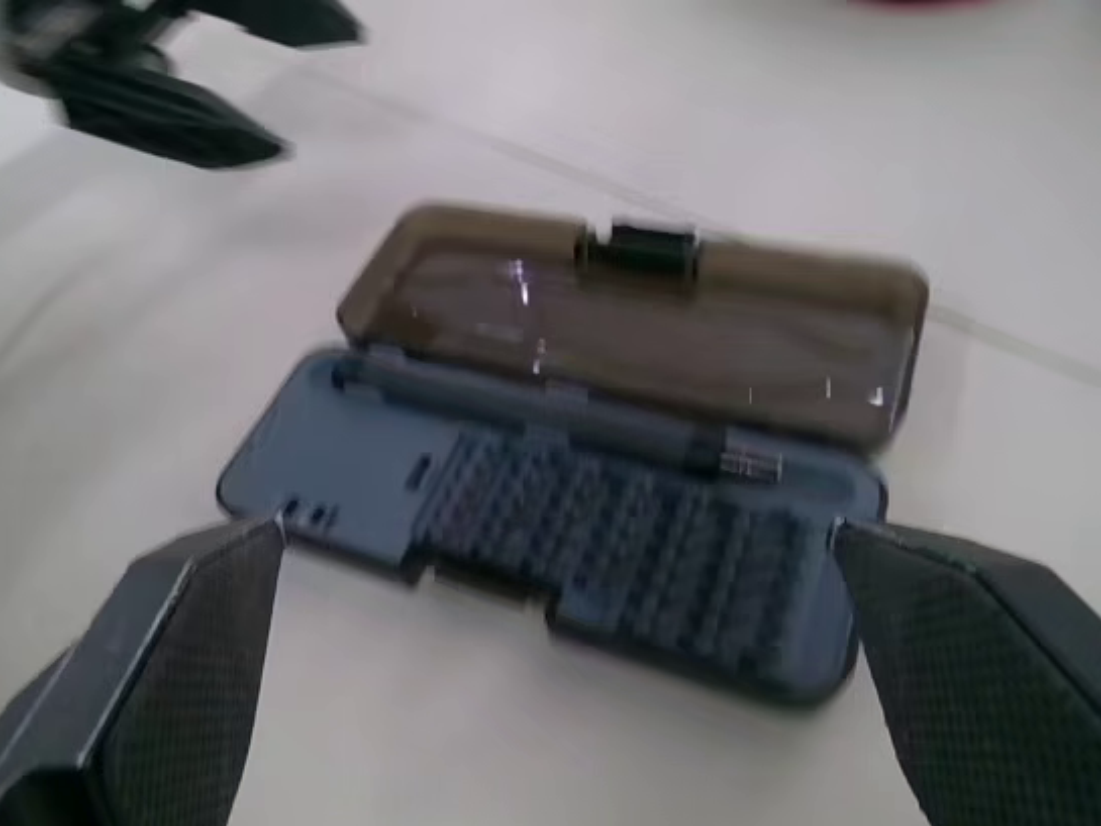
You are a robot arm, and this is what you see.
How wide should I open the fingers to get around the screwdriver bit case at (x=623, y=429)?
Options: 1275 mm | 375 mm | 692 mm | 204 mm
Answer:
204 mm
What distance is the screwdriver bit case at (x=623, y=429) from the camera at?
Options: 1507 mm | 466 mm | 259 mm | 838 mm
Answer:
259 mm
